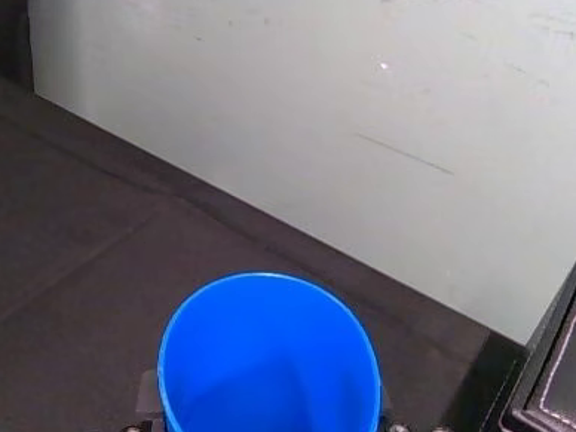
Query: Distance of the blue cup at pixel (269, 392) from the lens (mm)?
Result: 192 mm.
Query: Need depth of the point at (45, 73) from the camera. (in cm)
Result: 97.1 cm.
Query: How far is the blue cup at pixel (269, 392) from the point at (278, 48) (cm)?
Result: 57.0 cm.
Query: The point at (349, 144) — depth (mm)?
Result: 705 mm.
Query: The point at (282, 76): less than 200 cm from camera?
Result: Yes.
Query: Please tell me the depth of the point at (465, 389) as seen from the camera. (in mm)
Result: 363 mm.
